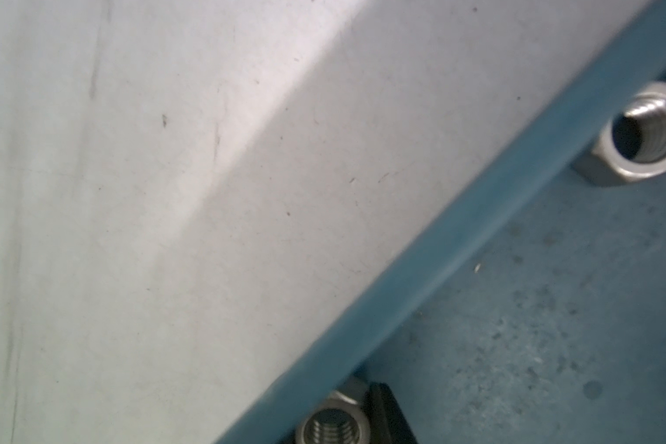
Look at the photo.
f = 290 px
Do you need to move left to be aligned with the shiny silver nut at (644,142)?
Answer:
No.
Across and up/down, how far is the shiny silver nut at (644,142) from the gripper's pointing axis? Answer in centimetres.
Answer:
right: 9.3, up: 7.1
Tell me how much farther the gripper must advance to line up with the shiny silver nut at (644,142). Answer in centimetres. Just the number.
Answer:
2.3
